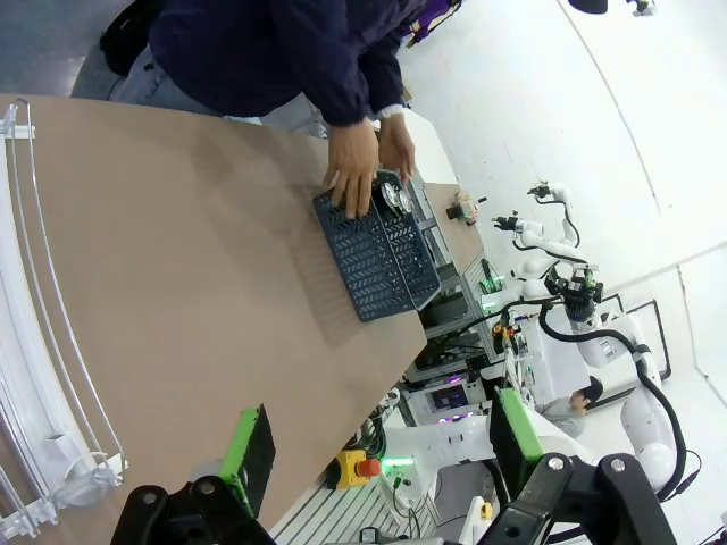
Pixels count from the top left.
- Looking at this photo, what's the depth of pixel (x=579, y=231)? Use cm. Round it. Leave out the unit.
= 367
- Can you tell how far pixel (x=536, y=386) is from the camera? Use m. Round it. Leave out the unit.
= 2.47
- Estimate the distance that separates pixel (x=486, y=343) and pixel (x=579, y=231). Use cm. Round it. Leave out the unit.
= 191
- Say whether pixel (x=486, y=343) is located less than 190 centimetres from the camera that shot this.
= Nope
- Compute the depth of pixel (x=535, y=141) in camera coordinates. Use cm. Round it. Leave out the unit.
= 371
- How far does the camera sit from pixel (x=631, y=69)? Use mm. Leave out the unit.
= 3132
